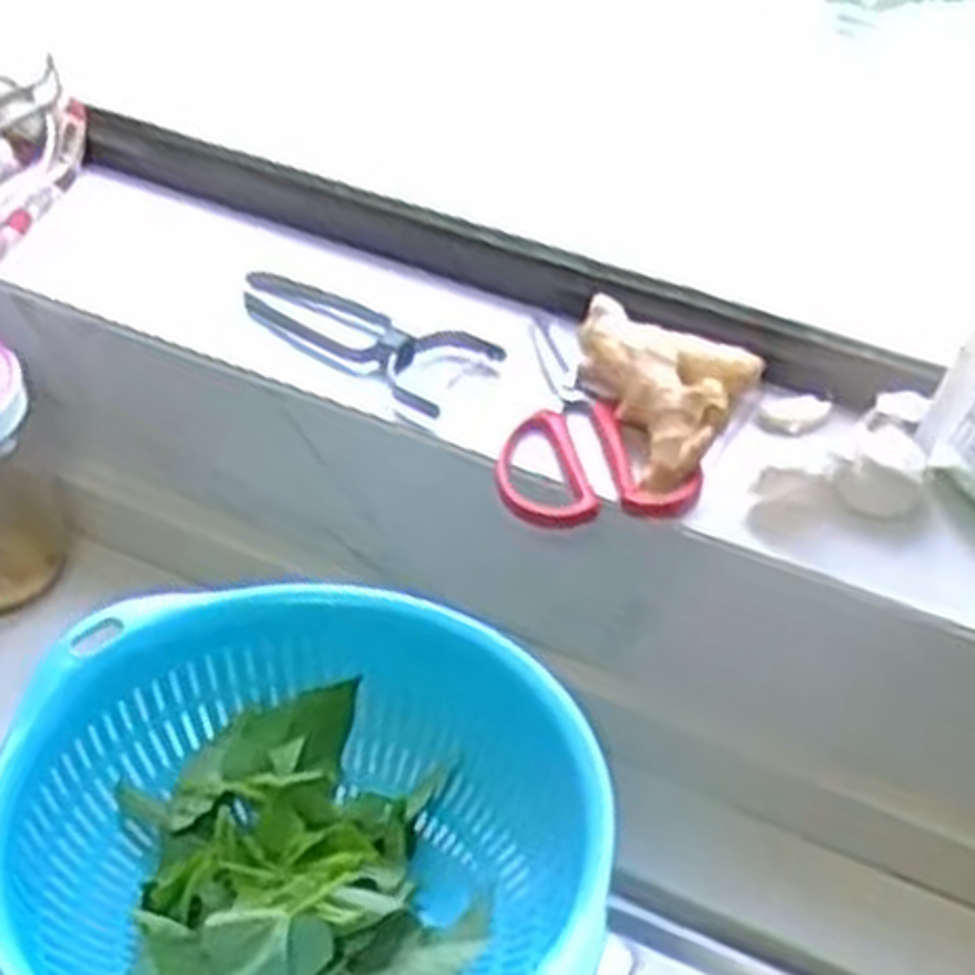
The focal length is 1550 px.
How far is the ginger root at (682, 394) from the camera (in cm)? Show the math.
Edges: (584, 316), (758, 385)
Physical size ≈ 8.4 cm
Apparent size = √((758 - 584)² + (385 - 316)²) = 187 px
Distance from the camera = focal length · physical size / apparent size = 1550 · 8.4 / 187 = 69.6 cm
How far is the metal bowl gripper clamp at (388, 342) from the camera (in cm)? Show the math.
Edges: (241, 295), (499, 371)
Physical size ≈ 13.1 cm
Apparent size = √((499 - 241)² + (371 - 295)²) = 269 px
Distance from the camera = focal length · physical size / apparent size = 1550 · 13.1 / 269 = 75.5 cm
